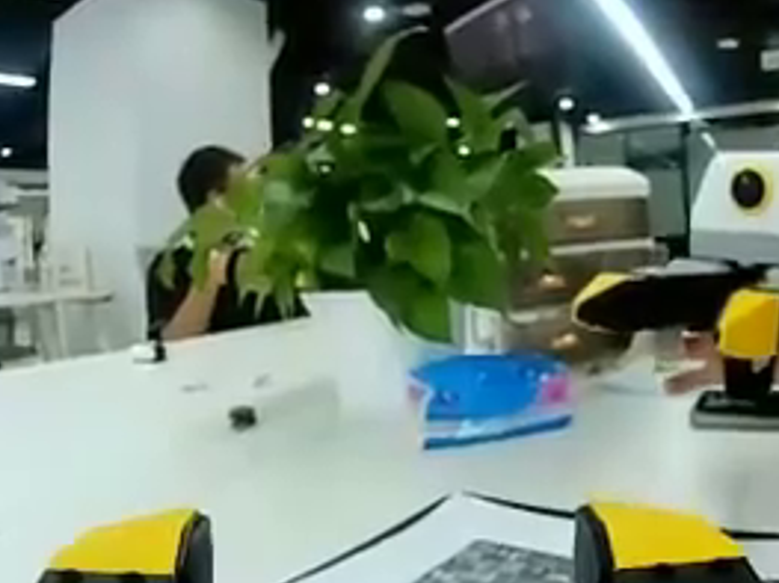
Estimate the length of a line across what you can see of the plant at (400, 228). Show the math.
True span ≈ 21.0 cm
Edge pixels: (312, 130), (469, 304)
Span in pixels = sqrt((469 - 312)^2 + (304 - 130)^2) = 234 px
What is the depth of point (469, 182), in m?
0.511
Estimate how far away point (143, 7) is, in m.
3.174
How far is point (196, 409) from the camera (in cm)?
63.8
